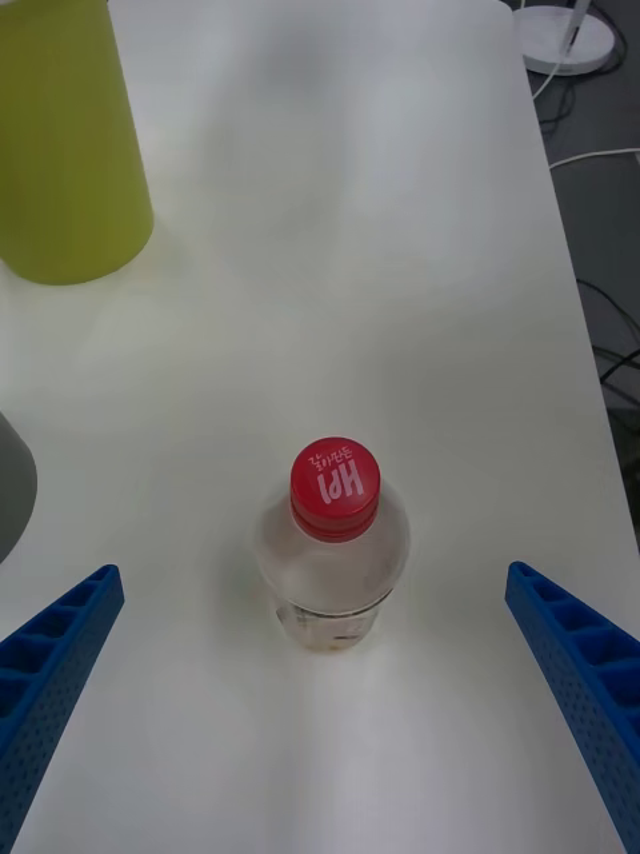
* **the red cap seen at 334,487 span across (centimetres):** 3
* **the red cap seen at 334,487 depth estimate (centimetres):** 17
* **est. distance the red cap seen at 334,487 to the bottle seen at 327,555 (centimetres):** 4
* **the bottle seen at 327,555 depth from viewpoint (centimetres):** 19
